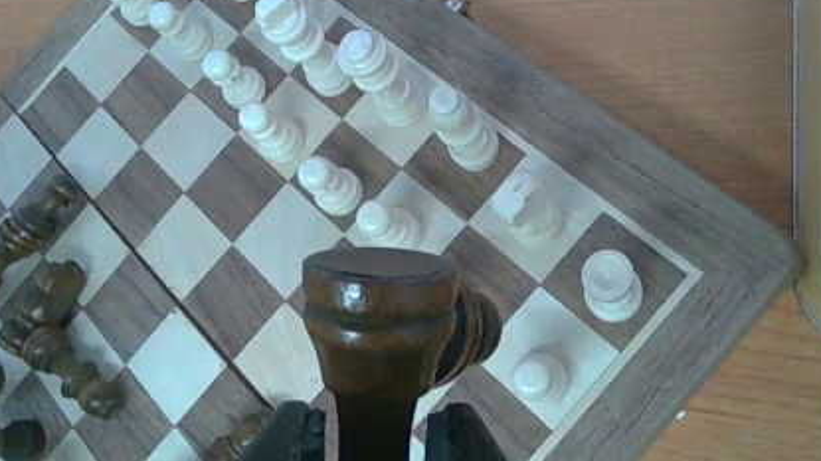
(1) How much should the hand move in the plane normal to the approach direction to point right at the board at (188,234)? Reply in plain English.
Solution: Go 7.1 cm left and 7.9 cm down.
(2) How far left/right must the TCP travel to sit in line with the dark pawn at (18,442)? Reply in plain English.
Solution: Around 12.7 cm left.
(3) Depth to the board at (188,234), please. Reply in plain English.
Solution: It's roughly 28.5 cm from the lens.
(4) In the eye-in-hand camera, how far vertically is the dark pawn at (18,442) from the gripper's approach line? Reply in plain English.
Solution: 13.6 cm down.
